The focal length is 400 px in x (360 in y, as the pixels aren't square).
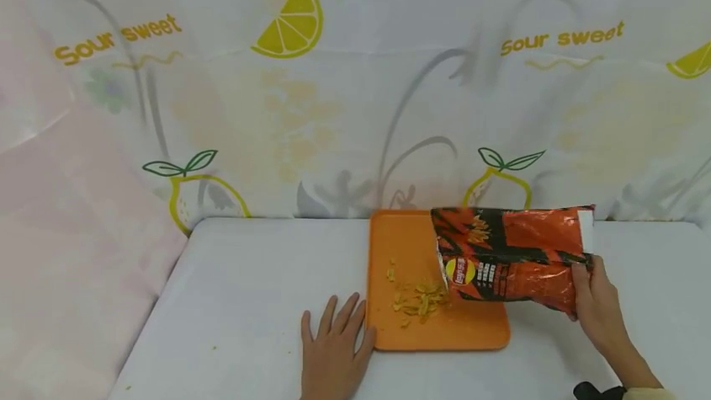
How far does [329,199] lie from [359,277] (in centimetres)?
17.4

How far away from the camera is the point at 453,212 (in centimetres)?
54.8

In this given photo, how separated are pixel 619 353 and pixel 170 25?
0.67 m

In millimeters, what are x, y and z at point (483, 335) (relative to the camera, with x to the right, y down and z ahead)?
(185, 218, 559)

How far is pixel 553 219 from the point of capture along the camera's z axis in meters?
0.50

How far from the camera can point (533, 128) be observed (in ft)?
1.96

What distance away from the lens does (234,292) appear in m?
0.65

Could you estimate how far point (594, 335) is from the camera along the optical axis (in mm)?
440

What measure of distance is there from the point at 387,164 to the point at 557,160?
293mm

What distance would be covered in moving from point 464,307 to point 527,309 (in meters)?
0.10

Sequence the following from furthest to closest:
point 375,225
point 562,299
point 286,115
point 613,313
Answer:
point 375,225
point 286,115
point 562,299
point 613,313

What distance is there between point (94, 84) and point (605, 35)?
2.163 feet

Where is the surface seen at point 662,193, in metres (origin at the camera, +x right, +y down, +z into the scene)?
(0.570, -0.012, 0.667)

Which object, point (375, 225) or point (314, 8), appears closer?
point (314, 8)

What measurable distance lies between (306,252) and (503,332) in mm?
348

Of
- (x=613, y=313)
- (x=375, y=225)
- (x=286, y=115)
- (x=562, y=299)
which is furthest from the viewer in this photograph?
(x=375, y=225)

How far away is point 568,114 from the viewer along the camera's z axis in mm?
573

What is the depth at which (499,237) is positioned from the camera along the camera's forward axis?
0.54 m

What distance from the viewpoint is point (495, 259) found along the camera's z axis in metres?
0.55

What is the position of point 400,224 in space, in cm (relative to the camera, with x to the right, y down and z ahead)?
(8.3, 5.0, 73.1)

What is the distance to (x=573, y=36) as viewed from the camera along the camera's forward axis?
0.48 metres

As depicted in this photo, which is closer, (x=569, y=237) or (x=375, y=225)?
(x=569, y=237)

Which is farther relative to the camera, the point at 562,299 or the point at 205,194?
the point at 205,194
